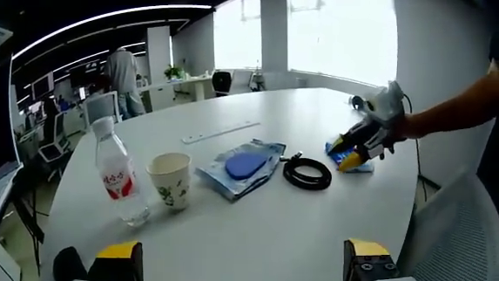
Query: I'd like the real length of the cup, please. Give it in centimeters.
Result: 9.1
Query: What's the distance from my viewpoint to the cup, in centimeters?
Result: 26.0
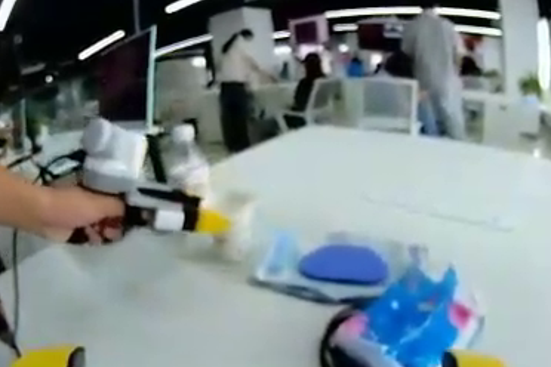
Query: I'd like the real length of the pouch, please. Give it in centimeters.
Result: 11.1
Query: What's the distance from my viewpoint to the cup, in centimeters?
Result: 42.9
